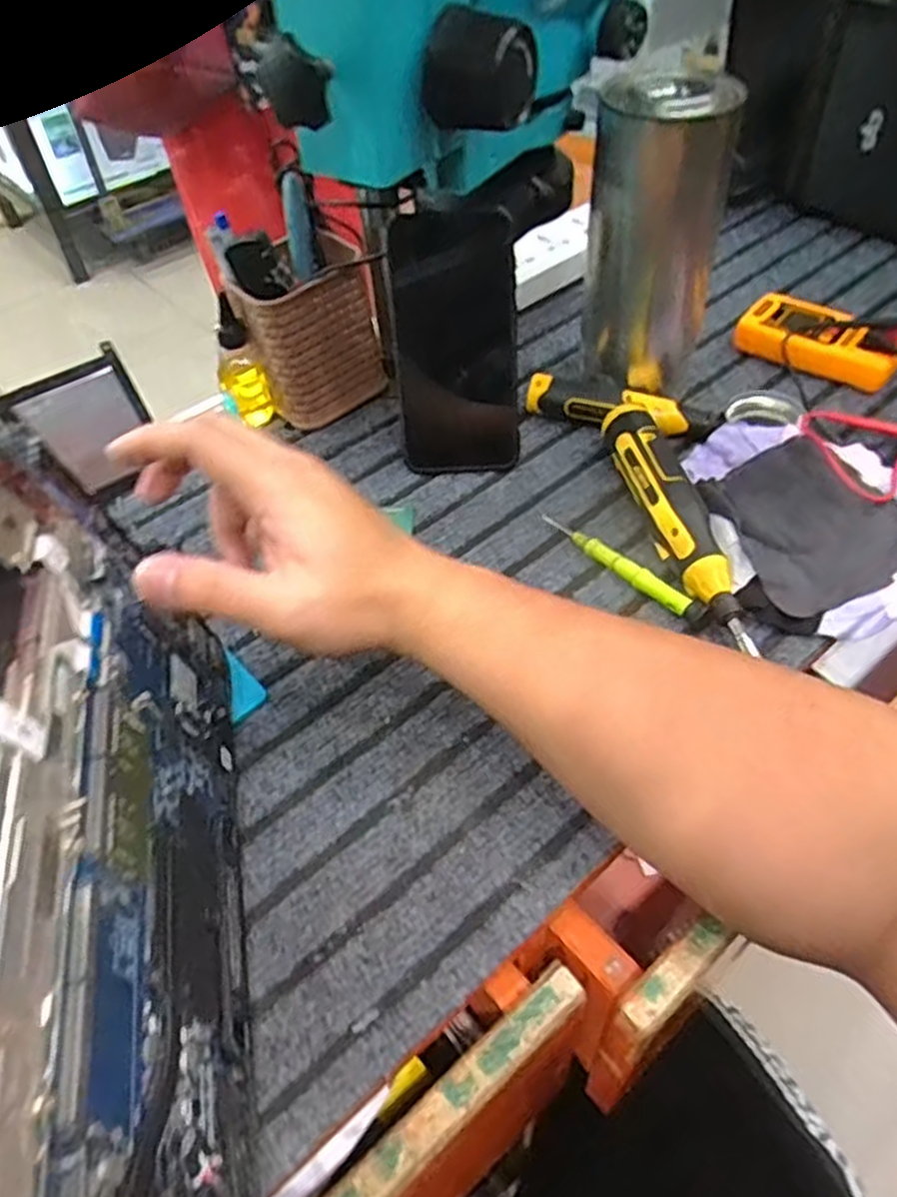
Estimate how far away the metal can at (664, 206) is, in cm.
53.8
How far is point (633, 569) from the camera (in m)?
0.472
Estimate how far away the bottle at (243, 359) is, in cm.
57.2
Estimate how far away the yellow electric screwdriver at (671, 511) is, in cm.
48.4
